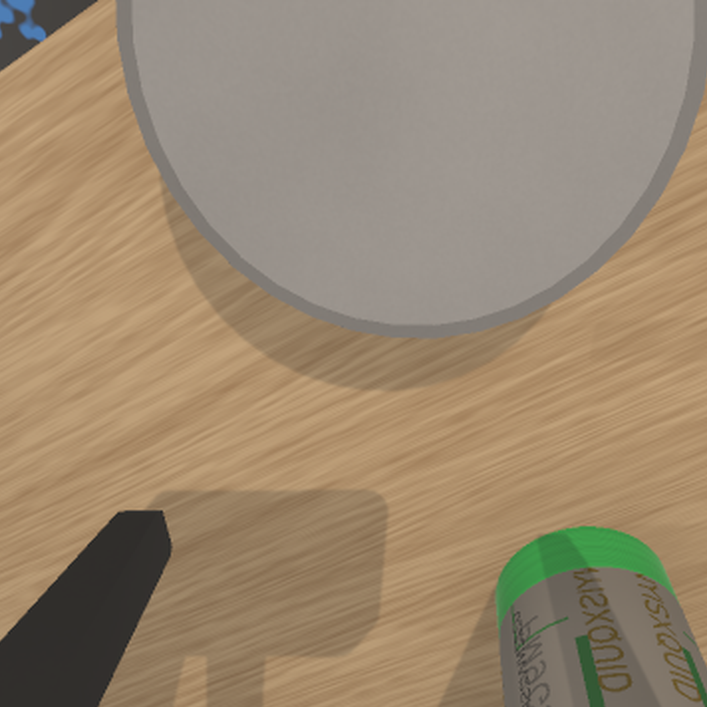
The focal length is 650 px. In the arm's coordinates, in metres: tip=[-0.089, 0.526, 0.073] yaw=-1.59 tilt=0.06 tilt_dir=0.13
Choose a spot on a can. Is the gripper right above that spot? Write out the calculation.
Can: at (416, 143)
Going straight down, the gripper lands at: (443, 367)
Offset right in the image ≈ -0.004 m
Offset up in the image ≈ 0.053 m
Image right, in the arm's axes = (cos(yaw), sin(yaw)) = (cos(-1.59), sin(-1.59)) = (-0.019, -1.000)
Image up, in the arm's axes = (-sin(yaw), cos(yaw)) = (1.000, -0.019)
Move = offset right * image right + offset up * image up = -0.004 * (-0.019, -1.000) + 0.053 * (1.000, -0.019) = (0.053, 0.003) m
New position = tip + move = (-0.089, 0.526) + (0.053, 0.003) = (-0.036, 0.529) m
Distance to move = sqrt(0.053^2 + 0.003^2) = 0.053 m
Lined up (within 0.02 m)? 0.053 >= 0.02, so no
